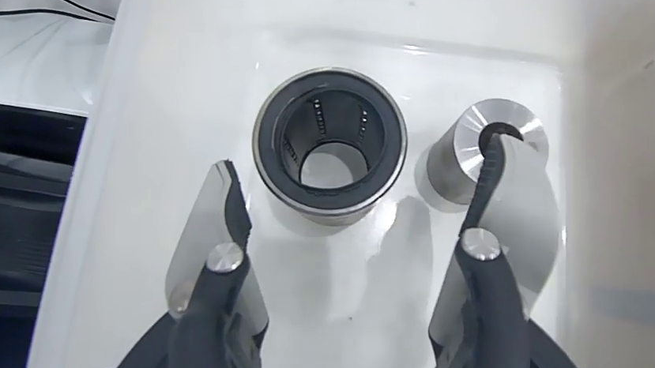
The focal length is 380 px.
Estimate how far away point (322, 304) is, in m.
0.18
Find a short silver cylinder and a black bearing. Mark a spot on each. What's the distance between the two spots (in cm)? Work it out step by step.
Short silver cylinder: at (453, 158), depth ≈ 14.8 cm
Black bearing: at (327, 106), depth ≈ 13.7 cm
Difference in the image plane ≈ 5.2 cm
Depth difference = 14.8 - 13.7 = 1.1 cm
Total distance = √(difference in the image plane² + depth difference²) = √(5.2² + 1.1²) = 5.3 cm
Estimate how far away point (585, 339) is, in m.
0.16
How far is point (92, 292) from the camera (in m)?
0.10
